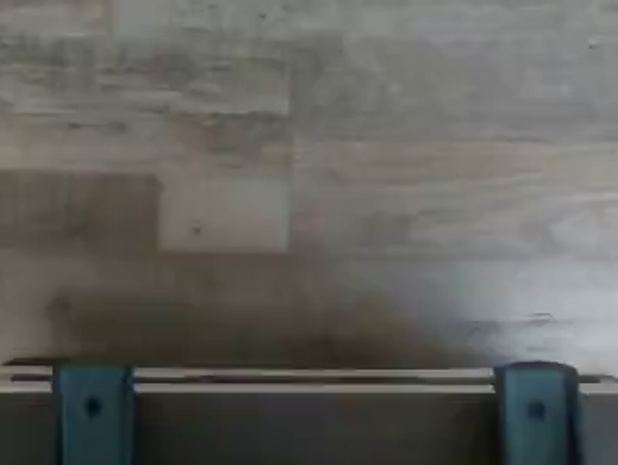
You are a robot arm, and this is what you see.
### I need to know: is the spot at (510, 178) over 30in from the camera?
Yes.

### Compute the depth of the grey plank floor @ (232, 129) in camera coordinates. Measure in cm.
It's roughly 96.3cm from the lens.

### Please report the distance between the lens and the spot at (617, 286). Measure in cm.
Its depth is about 98.9cm.

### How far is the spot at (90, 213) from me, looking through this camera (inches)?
I'd estimate 37.8in.

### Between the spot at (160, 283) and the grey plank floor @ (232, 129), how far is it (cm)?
14.0cm

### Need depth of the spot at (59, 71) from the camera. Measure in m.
It's about 0.953m away.

